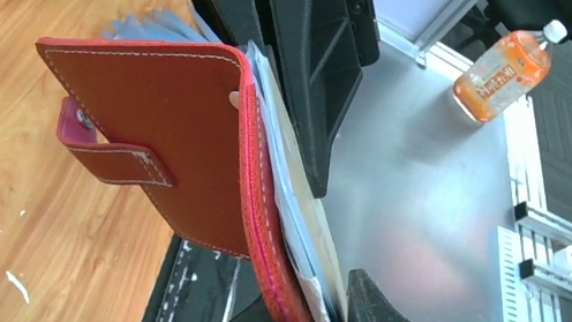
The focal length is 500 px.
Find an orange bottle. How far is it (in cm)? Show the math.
Pixel: (510, 68)
Edge pixels: (462, 109), (562, 25)
Size in the image = √((562 − 462)² + (109 − 25)²) = 131 px
True size ≈ 20.2 cm
Depth = focal length × true size ÷ size in the image = 500 × 20.2 ÷ 131 = 77.1 cm
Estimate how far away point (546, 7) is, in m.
2.23
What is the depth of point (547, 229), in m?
0.84
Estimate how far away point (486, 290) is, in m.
0.73
